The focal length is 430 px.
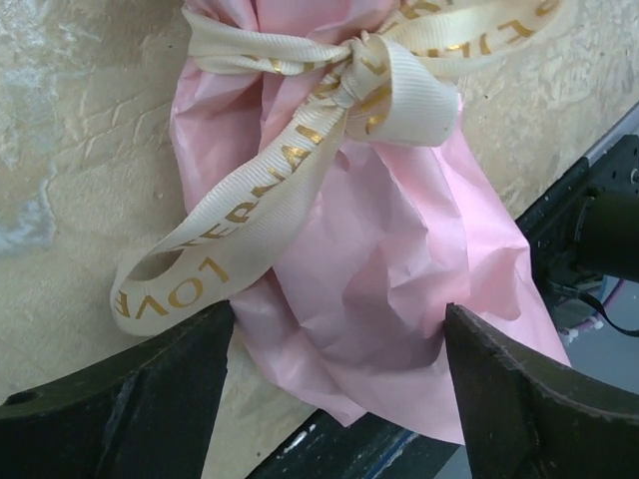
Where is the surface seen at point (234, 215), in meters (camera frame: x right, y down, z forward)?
(-0.021, -0.006, 0.108)

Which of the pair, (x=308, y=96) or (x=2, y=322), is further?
(x=2, y=322)

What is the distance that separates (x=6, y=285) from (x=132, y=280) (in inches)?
1.48

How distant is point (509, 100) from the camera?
24.9 centimetres

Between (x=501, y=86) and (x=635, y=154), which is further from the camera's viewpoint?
(x=635, y=154)

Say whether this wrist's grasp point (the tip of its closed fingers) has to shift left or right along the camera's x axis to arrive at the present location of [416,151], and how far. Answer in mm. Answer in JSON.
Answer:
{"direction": "right", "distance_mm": 22}

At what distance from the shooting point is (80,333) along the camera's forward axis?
0.488 feet

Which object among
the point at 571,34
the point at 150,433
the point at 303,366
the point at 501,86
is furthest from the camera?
the point at 571,34

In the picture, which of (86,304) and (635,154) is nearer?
(86,304)

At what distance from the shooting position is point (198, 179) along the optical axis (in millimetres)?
128

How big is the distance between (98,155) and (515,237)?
15.7 centimetres

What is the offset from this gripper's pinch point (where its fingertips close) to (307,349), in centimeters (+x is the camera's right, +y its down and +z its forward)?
(-1.1, 1.5, 0.9)

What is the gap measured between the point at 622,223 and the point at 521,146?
3.69 inches

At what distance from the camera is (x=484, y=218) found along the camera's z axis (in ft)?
0.54

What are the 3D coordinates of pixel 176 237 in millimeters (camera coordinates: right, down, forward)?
(-35, -1, 110)

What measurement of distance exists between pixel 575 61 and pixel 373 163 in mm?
251

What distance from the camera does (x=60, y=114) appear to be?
13.3 cm

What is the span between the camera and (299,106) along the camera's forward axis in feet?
0.35

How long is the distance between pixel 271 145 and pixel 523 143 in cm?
22.0

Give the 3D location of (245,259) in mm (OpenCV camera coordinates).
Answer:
(-20, 6, 120)

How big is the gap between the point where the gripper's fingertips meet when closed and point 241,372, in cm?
6.3

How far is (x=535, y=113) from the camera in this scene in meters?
0.27

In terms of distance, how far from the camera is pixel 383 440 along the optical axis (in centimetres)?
24.1

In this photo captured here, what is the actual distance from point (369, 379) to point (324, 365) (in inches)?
0.67

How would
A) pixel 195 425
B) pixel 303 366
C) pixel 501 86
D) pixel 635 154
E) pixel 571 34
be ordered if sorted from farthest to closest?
pixel 635 154, pixel 571 34, pixel 501 86, pixel 303 366, pixel 195 425

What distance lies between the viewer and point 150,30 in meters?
0.14

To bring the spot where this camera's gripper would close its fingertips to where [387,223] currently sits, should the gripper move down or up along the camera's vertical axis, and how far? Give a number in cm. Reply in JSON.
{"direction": "up", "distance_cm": 3.0}
